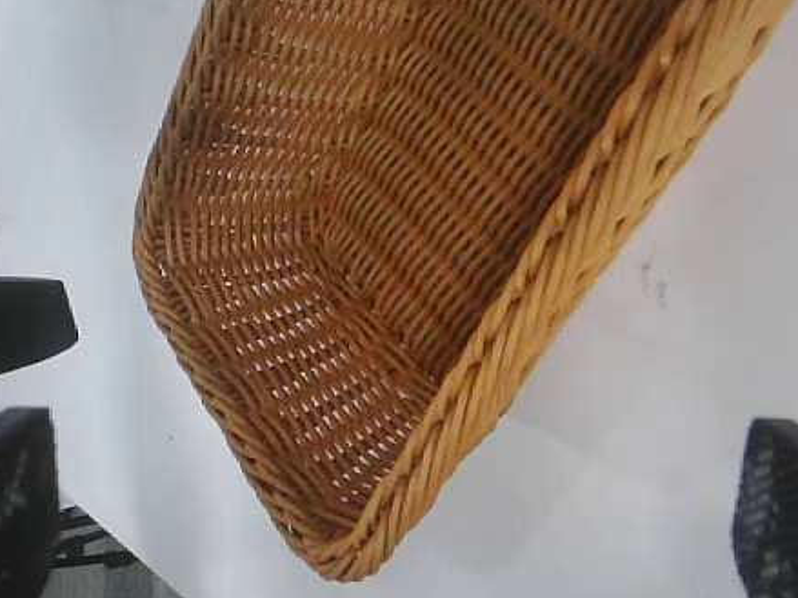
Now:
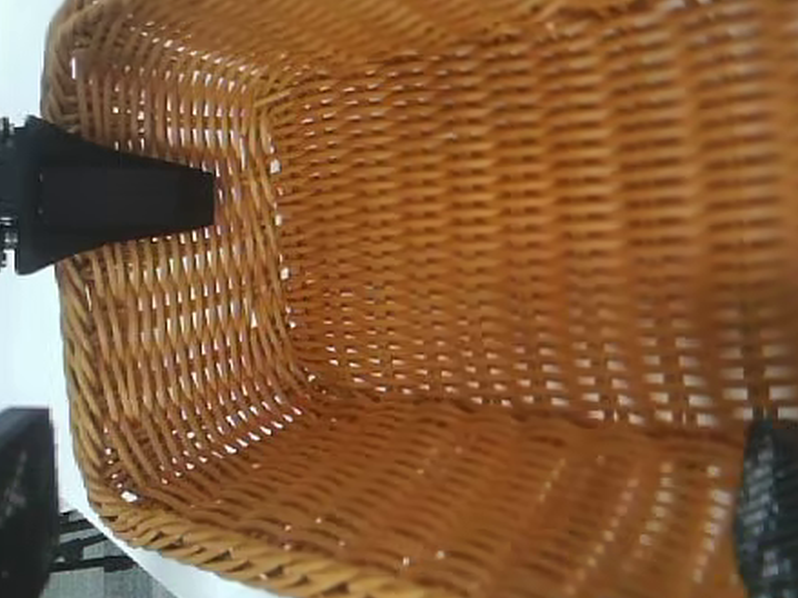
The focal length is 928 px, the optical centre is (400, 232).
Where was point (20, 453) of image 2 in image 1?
on the gripper
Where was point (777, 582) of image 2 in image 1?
on the gripper
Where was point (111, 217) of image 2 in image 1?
moved
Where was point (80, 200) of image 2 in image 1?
moved
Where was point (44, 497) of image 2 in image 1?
on the gripper
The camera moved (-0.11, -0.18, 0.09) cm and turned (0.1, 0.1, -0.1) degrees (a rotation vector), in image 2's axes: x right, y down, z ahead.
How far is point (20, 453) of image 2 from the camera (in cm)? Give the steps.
Same point in image 1: it moves with the camera, so can't triangulate
Estimated depth: about 10.8 cm
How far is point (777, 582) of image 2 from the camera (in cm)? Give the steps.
Same point in image 1: it moves with the camera, so can't triangulate
Estimated depth: about 11.1 cm
